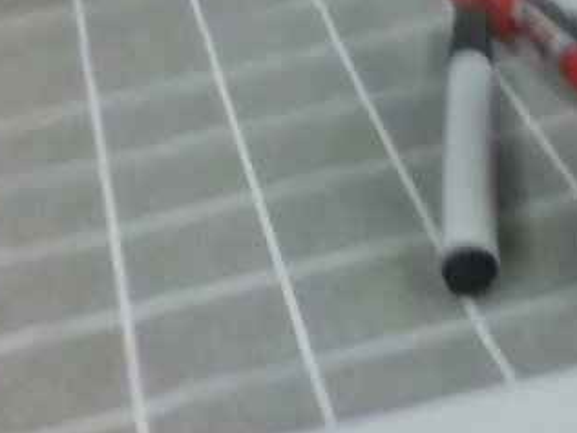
Question: Could you check if the spot at pixel (484, 64) is closer to the camera than 20 cm? (yes/no)
Answer: no

Question: How far off is the spot at pixel (413, 265) from the pen at (466, 154)? Roughly is fine.
Answer: approx. 4 cm

Question: How far is the pen at (466, 154) from me, looking through this camera? Roughly is fine.
Answer: approx. 34 cm

Question: Compute the depth of the spot at pixel (212, 84) in camera coordinates. Roughly is fine.
Answer: approx. 42 cm

